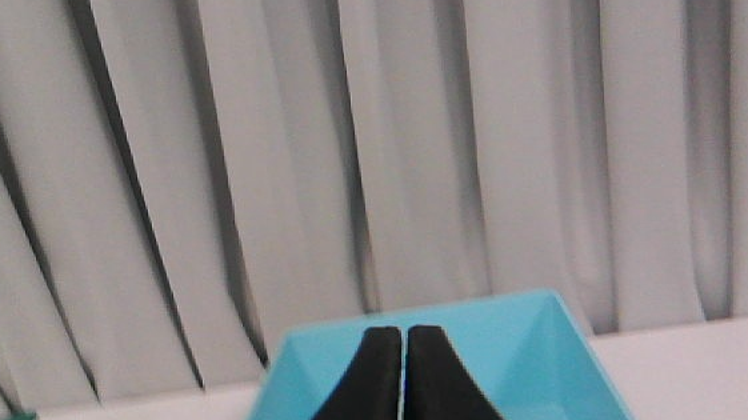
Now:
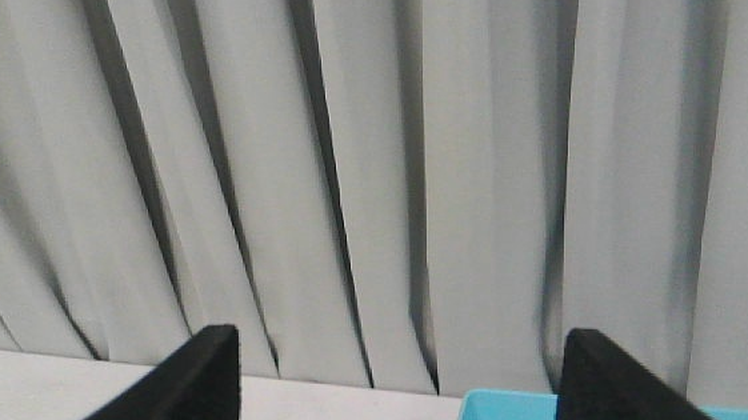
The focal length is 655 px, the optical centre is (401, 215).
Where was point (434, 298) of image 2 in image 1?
[248, 268]
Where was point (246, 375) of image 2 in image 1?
[58, 405]
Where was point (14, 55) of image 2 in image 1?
out of view
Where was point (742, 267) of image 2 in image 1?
[512, 180]
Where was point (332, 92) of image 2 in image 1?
[111, 66]
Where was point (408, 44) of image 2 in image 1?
[184, 15]
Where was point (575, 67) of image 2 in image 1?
[339, 16]
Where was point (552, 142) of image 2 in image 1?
[335, 94]
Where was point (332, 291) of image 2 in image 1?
[143, 285]
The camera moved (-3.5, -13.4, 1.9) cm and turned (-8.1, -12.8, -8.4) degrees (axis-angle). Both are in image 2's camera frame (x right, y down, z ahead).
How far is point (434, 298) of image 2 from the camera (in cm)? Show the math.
Match in image 1: (248, 268)
Lens distortion: small
With the camera's turn undone = (248, 268) rotated by (8.1, 12.8, 8.4) degrees = (398, 163)
Disparity in y = 163 − 298 = -135 px
Pixels from centre = 163 − 215 = -52 px
Depth = (focal length × move down − pixels from centre × move ahead) ÷ disparity = (655 × (-13.4) − (-52) × 1.9) ÷ (-135) = (-8777 − (-98.8)) ÷ (-135) = -8678.2 ÷ (-135) = 64.3 cm
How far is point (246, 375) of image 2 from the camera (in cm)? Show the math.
Match in image 1: (58, 405)
Lens distortion: small
With the camera's turn undone = (58, 405) rotated by (8.1, 12.8, 8.4) degrees = (218, 260)
Disparity in y = 260 − 375 = -115 px
Pixels from centre = 260 − 215 = 45 px
Depth = (focal length × move down − pixels from centre × move ahead) ÷ disparity = (655 × (-13.4) − 45 × 1.9) ÷ (-115) = (-8777 − 85.5) ÷ (-115) = -8862.5 ÷ (-115) = 77.1 cm
